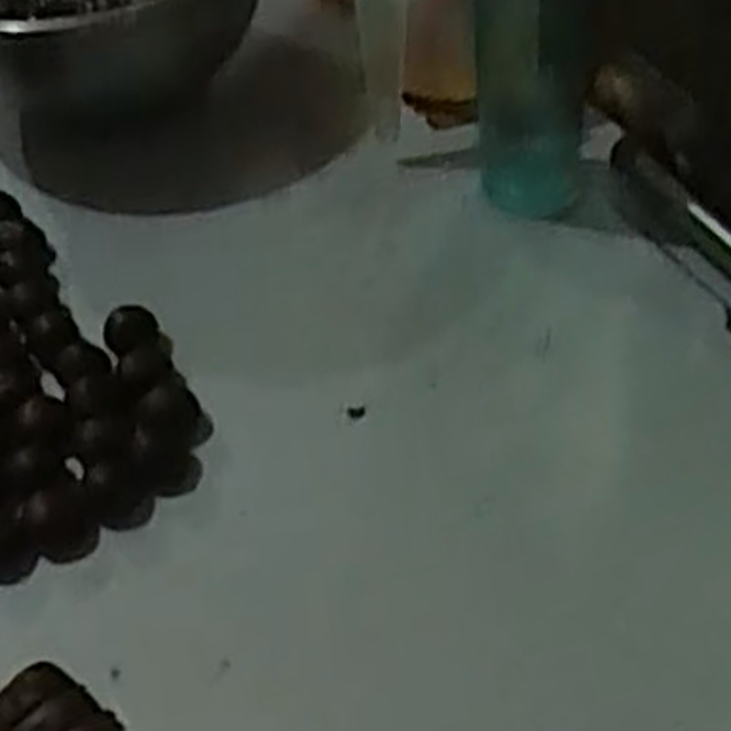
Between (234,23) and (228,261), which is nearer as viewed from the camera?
(228,261)

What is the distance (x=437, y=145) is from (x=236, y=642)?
43.5 centimetres

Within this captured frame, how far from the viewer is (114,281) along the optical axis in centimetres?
84.7

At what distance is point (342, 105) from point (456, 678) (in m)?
0.579

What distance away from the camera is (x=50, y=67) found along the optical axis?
2.883ft

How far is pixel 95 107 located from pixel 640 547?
54.3 centimetres

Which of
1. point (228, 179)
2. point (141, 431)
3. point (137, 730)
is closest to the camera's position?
point (137, 730)

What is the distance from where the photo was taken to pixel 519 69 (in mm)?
888

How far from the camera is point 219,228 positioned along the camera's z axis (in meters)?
0.881

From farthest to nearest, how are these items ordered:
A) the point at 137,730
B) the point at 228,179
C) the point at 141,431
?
the point at 228,179
the point at 141,431
the point at 137,730

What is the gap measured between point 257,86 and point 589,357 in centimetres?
41.6

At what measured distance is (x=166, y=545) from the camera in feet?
2.326

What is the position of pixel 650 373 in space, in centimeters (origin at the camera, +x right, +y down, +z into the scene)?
(18.2, 0.5, 77.1)

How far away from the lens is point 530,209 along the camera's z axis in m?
0.887

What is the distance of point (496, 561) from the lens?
2.261ft

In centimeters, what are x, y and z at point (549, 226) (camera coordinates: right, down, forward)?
(13.3, -10.0, 87.7)

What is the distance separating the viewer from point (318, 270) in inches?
33.39

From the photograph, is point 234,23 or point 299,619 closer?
point 299,619

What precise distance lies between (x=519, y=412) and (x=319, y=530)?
0.489 ft

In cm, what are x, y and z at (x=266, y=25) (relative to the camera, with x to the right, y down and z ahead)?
(-8.2, -28.3, 102.6)

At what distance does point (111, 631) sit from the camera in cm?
66.5

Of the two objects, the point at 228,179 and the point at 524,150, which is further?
the point at 228,179

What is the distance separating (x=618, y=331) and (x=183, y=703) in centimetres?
36.7
